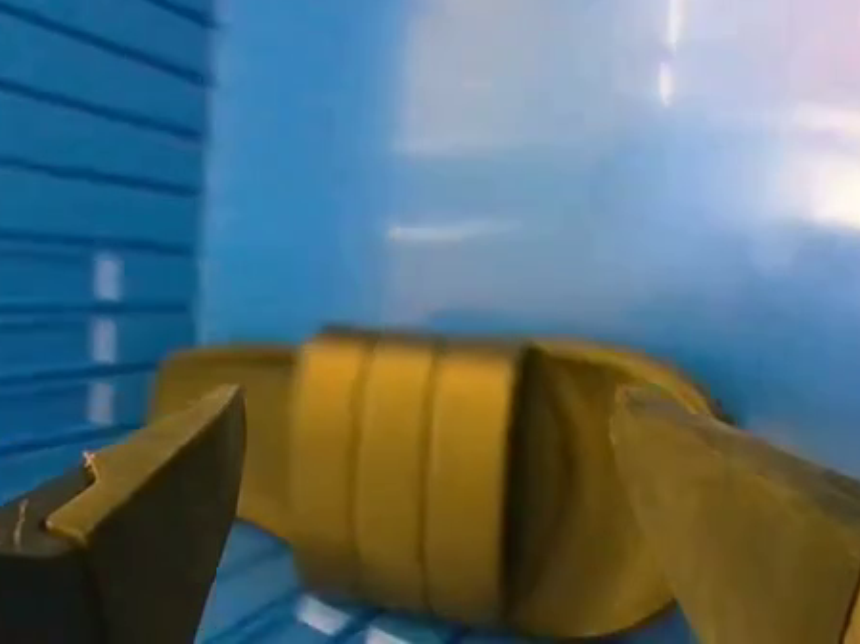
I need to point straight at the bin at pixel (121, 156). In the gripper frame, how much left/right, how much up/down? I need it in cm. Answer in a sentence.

The alignment correction needed for the bin at pixel (121, 156) in the gripper frame is 13.4 centimetres to the left and 2.1 centimetres up.

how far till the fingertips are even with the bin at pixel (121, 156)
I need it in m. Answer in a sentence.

The approach-axis offset between the TCP and the bin at pixel (121, 156) is 0.210 metres.

